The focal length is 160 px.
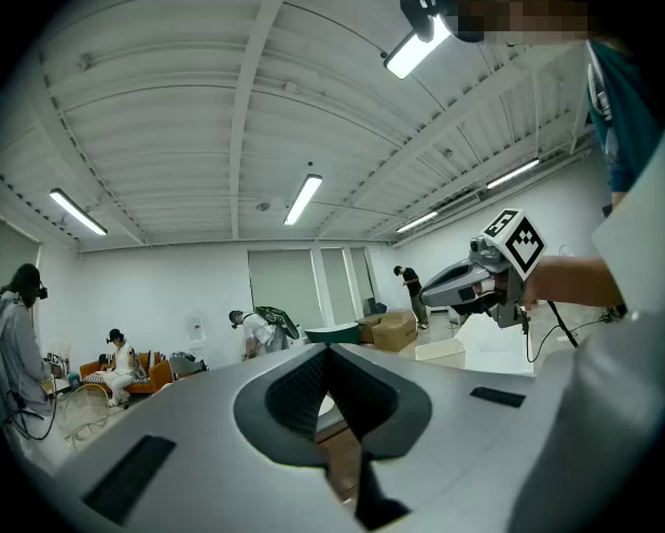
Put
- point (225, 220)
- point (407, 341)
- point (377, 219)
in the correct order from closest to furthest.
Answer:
point (225, 220)
point (407, 341)
point (377, 219)

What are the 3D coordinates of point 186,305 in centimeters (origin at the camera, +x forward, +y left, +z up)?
(247.1, 280.6, -77.8)

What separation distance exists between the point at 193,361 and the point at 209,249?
221.5 cm

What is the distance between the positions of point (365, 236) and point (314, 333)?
3315 millimetres

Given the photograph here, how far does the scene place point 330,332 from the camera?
3.127m

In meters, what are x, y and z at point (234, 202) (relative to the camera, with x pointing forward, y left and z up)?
(1.942, 1.349, 0.881)

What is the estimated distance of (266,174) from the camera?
188.1 centimetres

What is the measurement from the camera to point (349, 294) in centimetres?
467.4

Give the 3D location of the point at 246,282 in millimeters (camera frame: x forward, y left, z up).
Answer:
(3258, 1859, -344)

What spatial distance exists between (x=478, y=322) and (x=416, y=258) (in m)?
4.003

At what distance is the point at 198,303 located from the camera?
8.565 feet

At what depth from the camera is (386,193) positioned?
298.7 cm

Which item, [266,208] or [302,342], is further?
[302,342]

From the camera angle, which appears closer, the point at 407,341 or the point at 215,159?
the point at 215,159

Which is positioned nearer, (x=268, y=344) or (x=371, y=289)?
(x=268, y=344)

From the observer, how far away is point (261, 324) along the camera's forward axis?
2.248 m

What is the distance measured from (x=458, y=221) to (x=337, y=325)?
4584 millimetres

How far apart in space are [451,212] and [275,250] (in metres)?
4.706

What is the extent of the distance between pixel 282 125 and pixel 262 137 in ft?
0.834

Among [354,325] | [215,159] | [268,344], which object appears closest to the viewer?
[215,159]

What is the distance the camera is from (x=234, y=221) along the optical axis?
242.1 cm

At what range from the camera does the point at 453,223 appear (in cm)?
415.8

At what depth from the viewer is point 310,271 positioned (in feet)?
13.965
